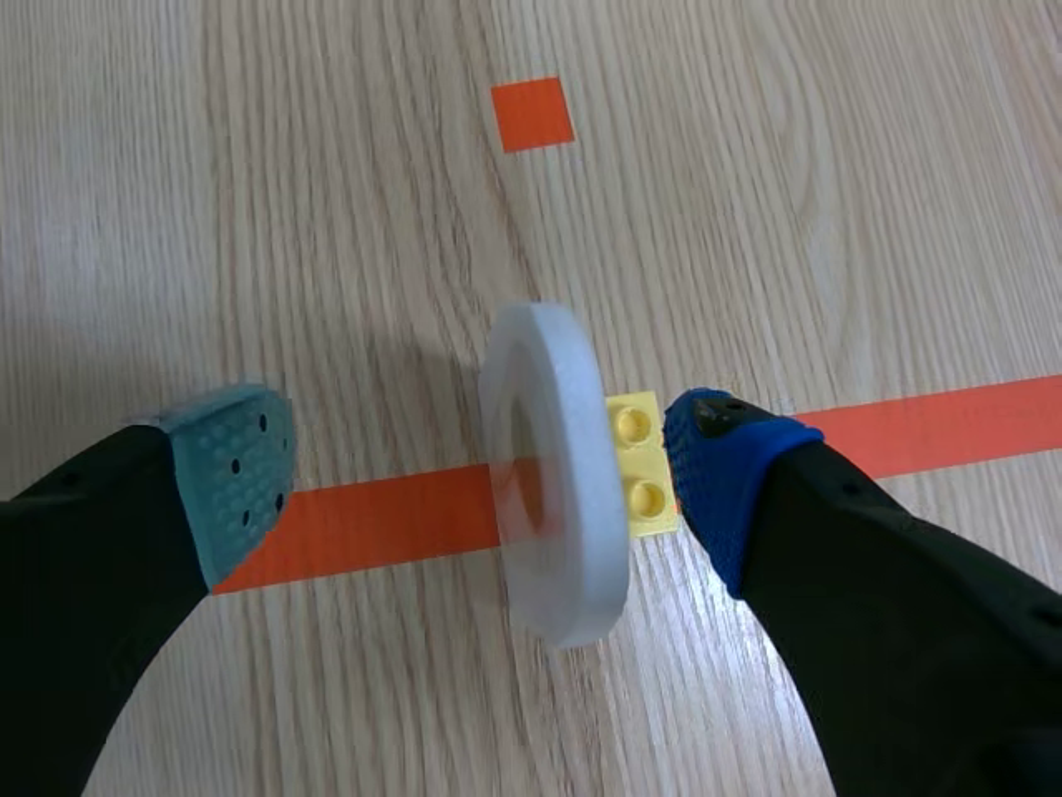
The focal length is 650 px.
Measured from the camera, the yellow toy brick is 0.14 metres away.
